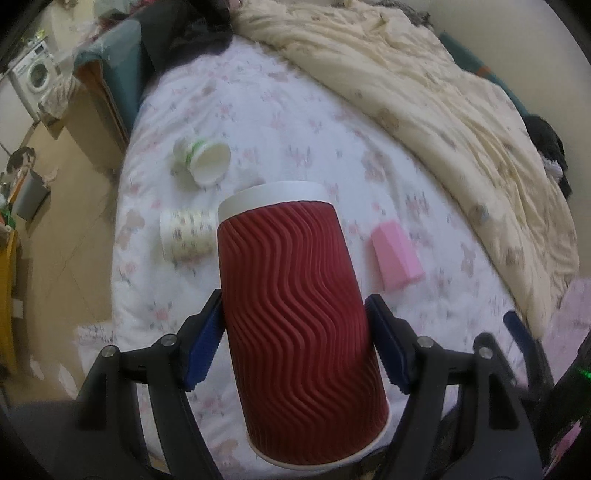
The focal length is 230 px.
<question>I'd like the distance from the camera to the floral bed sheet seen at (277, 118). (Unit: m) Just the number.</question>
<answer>0.406</answer>
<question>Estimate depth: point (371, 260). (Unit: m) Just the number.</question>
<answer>0.336</answer>
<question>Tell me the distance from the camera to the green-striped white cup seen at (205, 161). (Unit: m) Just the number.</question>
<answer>0.294</answer>
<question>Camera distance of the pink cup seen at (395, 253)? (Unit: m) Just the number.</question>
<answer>0.294</answer>
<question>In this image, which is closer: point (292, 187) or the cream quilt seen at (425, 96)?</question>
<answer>point (292, 187)</answer>
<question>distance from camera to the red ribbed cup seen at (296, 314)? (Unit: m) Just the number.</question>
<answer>0.085</answer>
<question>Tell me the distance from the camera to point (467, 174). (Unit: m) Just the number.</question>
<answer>0.366</answer>
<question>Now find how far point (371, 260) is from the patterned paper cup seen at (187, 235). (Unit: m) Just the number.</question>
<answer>0.263</answer>
